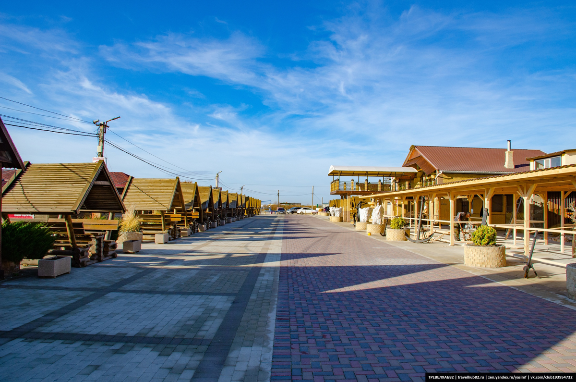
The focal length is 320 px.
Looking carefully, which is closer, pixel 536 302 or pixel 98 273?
pixel 536 302

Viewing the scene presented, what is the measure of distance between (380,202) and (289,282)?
23340 mm

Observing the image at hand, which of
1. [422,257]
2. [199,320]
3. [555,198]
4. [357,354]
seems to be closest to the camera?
[357,354]

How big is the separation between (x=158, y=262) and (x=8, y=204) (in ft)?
13.8

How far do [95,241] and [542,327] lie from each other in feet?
35.8

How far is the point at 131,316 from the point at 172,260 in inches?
209

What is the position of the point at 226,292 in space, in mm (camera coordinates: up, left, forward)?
(-2125, 1278, 6699)

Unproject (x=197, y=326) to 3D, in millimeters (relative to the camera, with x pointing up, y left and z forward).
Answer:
(-2046, 1373, 4867)

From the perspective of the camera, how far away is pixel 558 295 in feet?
21.2

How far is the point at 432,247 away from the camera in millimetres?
13789

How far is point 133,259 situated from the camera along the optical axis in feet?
34.2

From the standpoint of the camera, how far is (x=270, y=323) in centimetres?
501

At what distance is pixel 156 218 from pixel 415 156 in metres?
24.8

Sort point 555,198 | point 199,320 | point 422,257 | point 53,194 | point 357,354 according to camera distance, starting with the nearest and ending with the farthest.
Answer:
point 357,354, point 199,320, point 53,194, point 422,257, point 555,198

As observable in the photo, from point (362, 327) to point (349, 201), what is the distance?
3120cm

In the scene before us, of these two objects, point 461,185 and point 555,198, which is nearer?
point 461,185

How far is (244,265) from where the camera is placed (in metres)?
9.70

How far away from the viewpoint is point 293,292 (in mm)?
6773

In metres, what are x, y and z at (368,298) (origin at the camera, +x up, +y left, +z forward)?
(-2.12, -1.58, 6.32)

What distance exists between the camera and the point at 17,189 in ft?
30.6

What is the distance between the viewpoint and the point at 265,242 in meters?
15.9

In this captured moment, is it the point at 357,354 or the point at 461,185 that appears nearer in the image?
the point at 357,354

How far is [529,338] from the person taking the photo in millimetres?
4449
